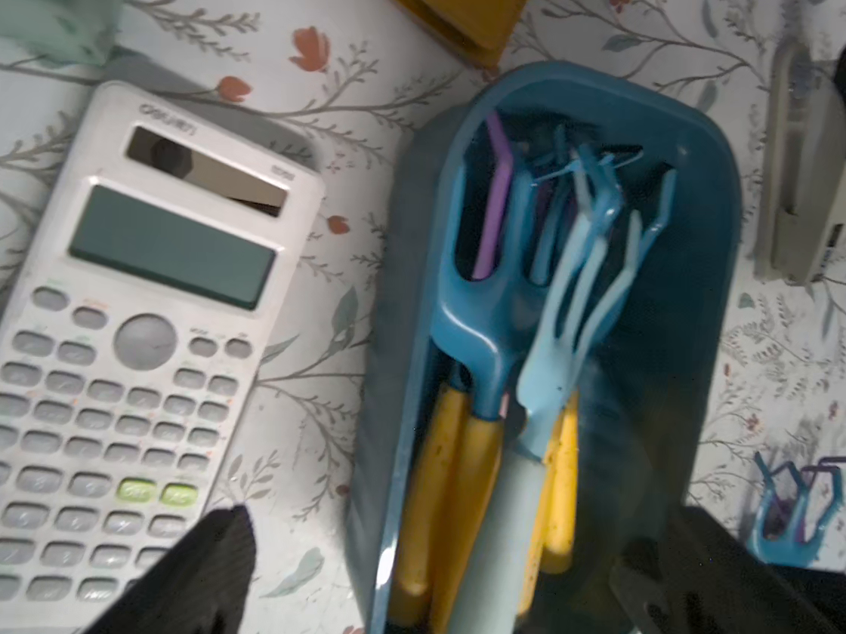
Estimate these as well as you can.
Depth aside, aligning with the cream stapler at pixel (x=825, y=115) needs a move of 23 cm to the right and 1 cm up.
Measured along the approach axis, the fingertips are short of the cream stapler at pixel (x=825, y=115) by 25 cm.
